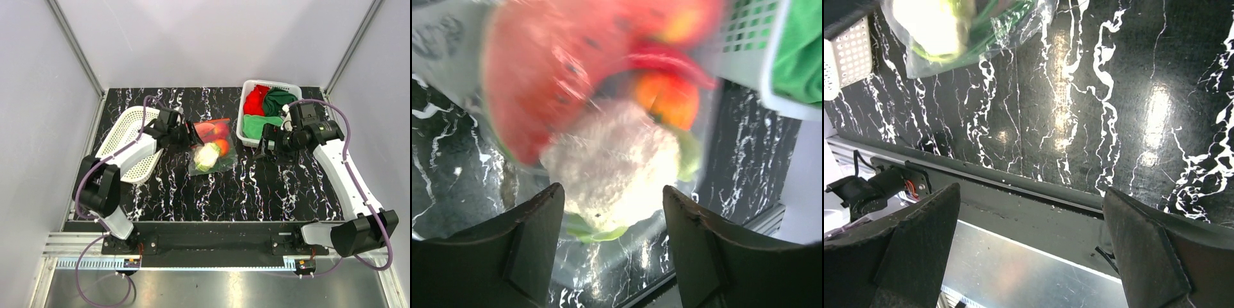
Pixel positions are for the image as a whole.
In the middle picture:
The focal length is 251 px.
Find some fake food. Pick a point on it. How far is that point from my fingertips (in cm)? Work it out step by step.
Where the fingertips would meet: at (614, 189), depth ≈ 14.9 cm
Fake food: at (611, 160), depth ≈ 16.7 cm
Forward = object depth - fingertip depth = 16.7 - 14.9 = 1.8 cm
Right of the fingertips ≈ -0.3 cm
Down from the fingertips ≈ -1.6 cm
Distance = √(forward² + right² + down²) = √(1.8² + (-0.3)² + (-1.6)²) = 2.4 cm
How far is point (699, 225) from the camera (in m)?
0.086
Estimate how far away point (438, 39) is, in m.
0.162
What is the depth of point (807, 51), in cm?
29.5
